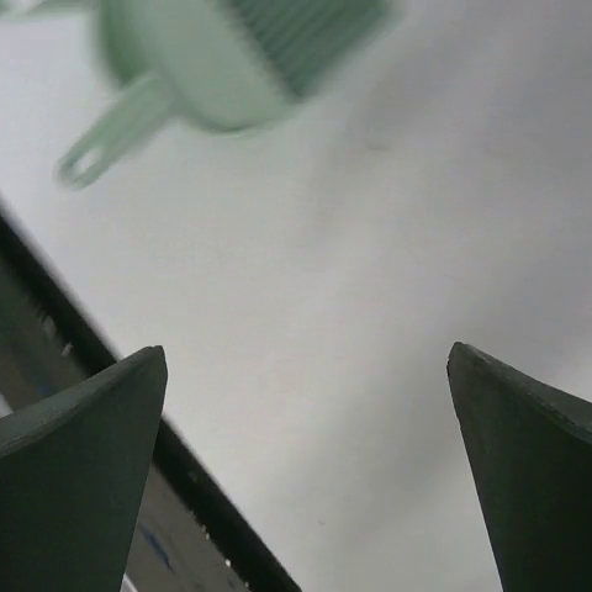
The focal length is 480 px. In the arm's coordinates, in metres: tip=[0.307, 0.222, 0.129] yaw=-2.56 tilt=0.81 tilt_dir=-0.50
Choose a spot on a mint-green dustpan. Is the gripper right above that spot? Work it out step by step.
Mint-green dustpan: at (227, 64)
Going straight down, the gripper lands at: (407, 292)
Offset right in the image ≈ -0.105 m
Offset up in the image ≈ 0.121 m
Image right, in the arm's axes = (cos(yaw), sin(yaw)) = (cos(-2.56), sin(-2.56)) = (-0.836, -0.549)
Image up, in the arm's axes = (-sin(yaw), cos(yaw)) = (0.549, -0.836)
Move = offset right × image right + offset up × image up = -0.105 × (-0.836, -0.549) + 0.121 × (0.549, -0.836) = (0.154, -0.044) m
Target = tip + move = (0.307, 0.222) + (0.154, -0.044) = (0.461, 0.178) m
Distance to move = √(0.154² + (-0.044)²) = 0.160 m
Lined up (within 0.02 m)? 0.160 ≥ 0.02, so no
